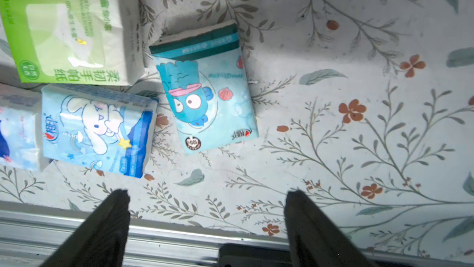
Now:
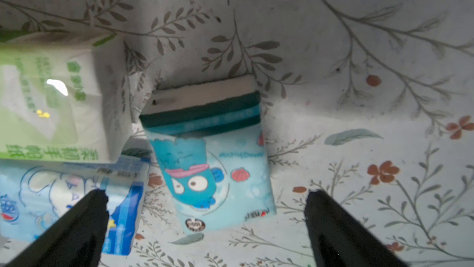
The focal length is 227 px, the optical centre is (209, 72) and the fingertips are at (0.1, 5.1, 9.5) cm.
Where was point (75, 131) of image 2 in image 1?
[103, 55]
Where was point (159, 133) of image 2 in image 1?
[163, 57]
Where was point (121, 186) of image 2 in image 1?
[135, 111]
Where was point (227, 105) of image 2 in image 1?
[212, 33]
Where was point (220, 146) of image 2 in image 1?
[209, 68]
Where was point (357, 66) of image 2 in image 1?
[317, 12]
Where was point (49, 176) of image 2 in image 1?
[82, 101]
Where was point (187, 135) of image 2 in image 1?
[184, 58]
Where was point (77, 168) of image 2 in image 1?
[103, 98]
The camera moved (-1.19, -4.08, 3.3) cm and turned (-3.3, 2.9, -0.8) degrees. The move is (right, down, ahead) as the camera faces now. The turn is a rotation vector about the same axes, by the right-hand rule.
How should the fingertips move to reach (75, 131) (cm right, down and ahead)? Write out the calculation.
Match in image 1: (103, 55)
Lens distortion: small
Without the rotation = (103, 55) rotated by (3.3, -2.9, 0.8) degrees = (88, 40)
Disparity in y = 40 − 131 = -91 px
Pixels from centre = 40 − 72 = -32 px
Depth = (focal length × move down − pixels from centre × move ahead) ÷ disparity = (227 × (-4.08) − (-32) × 3.3) ÷ (-91) = (-926.16 − (-105.6)) ÷ (-91) = -820.56 ÷ (-91) = 9.0 cm
Right of the camera = (x − centre x) × depth ÷ focal length = (75 − 209) × 9.0 ÷ 227 = -5.3 cm
Down from the camera = (y − centre y) × depth ÷ focal length = (131 − 72) × 9.0 ÷ 227 = 2.3 cm
Offset = (right, down, depth) − fingertips = (-5.3, 2.3, 9.0) − (0.1, 5.1, 9.5) = (-5.4, -2.8, -0.5) cm
Between the fingers? no
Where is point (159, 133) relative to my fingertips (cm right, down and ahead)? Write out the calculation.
Match in image 1: (163, 57)
Lens distortion: small
Without the rotation = (163, 57) rotated by (3.3, -2.9, 0.8) degrees = (151, 43)
Disparity in y = 43 − 133 = -90 px
Pixels from centre = 43 − 72 = -29 px
Depth = (focal length × move down − pixels from centre × move ahead) ÷ disparity = (227 × (-4.08) − (-29) × 3.3) ÷ (-90) = (-926.16 − (-95.7)) ÷ (-90) = -830.46 ÷ (-90) = 9.2 cm
Right of the camera ≈ -2.1 cm
Down from the camera ≈ 2.3 cm
Offset = (right, down, depth) − fingertips = (-2.1, 2.3, 9.2) − (0.1, 5.1, 9.5) = (-2.2, -2.8, -0.3) cm
Between the fingers? no
